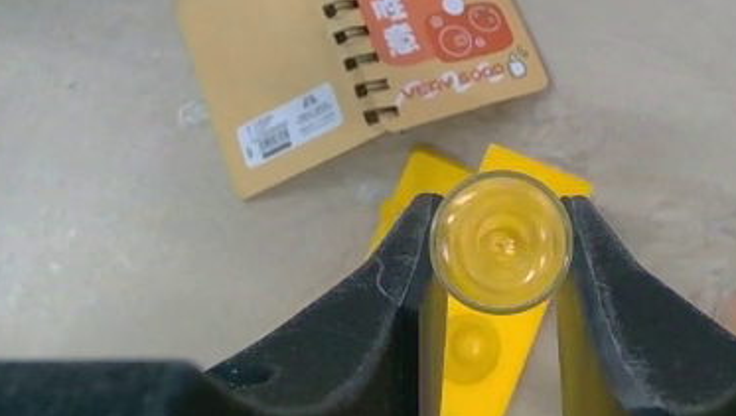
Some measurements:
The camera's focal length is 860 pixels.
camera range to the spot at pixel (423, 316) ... 10.9 cm
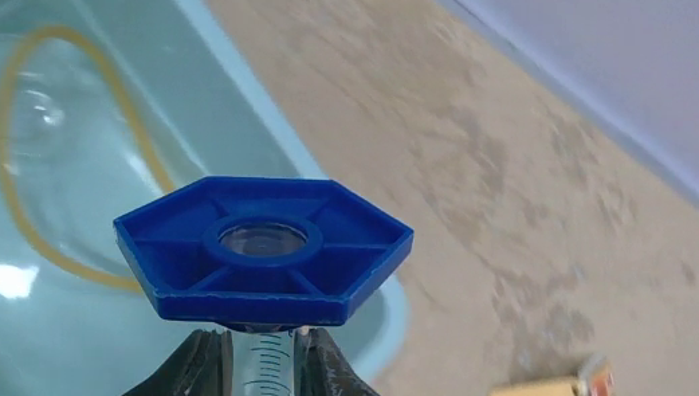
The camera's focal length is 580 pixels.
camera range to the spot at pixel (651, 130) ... 60.1 cm
